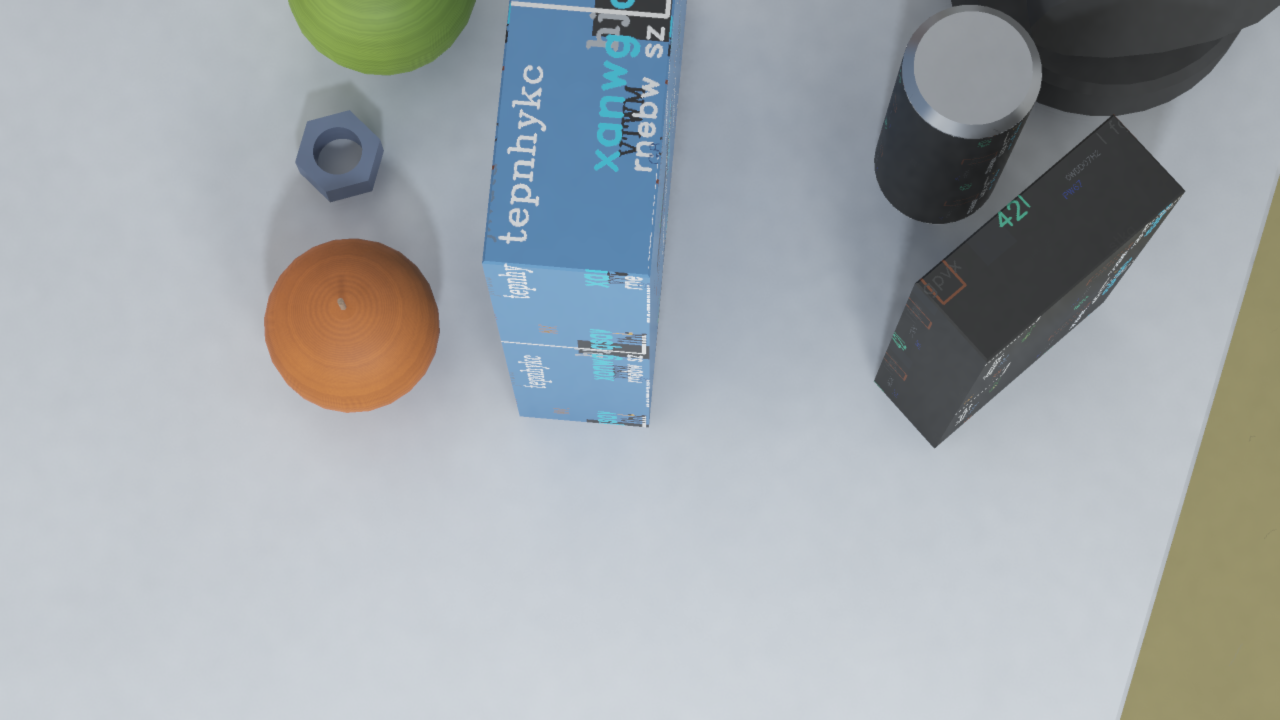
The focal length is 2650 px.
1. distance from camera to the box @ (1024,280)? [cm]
94.3 cm
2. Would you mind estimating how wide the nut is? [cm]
3.7 cm
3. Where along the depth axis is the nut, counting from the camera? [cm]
112.5 cm
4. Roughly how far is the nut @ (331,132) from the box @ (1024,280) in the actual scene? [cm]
33.1 cm
